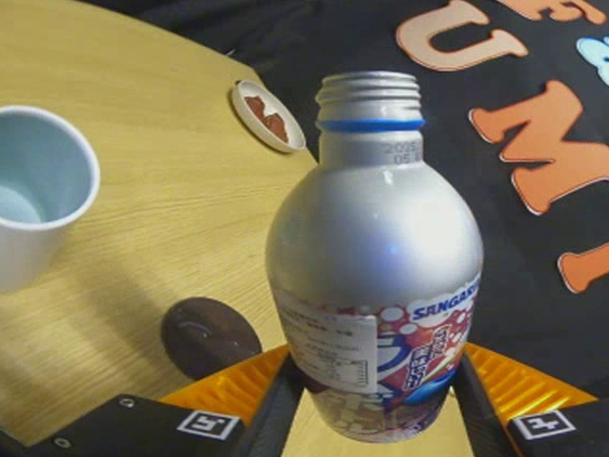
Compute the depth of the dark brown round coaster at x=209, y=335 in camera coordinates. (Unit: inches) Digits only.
11.1

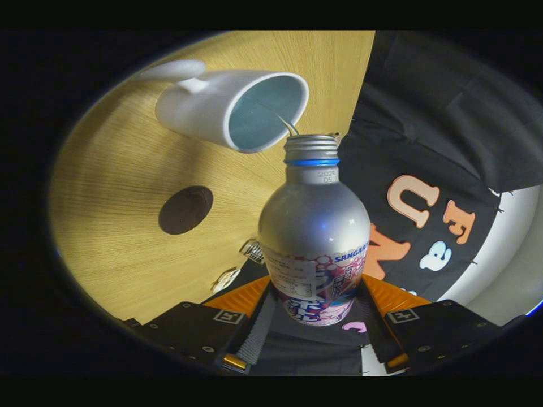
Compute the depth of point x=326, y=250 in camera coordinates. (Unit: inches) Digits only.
3.3

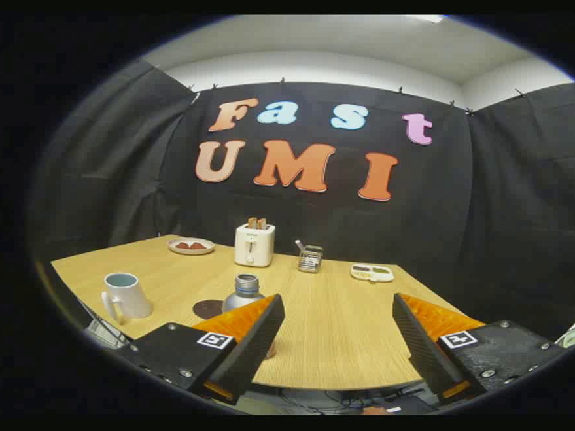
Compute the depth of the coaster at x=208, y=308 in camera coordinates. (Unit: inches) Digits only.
16.0

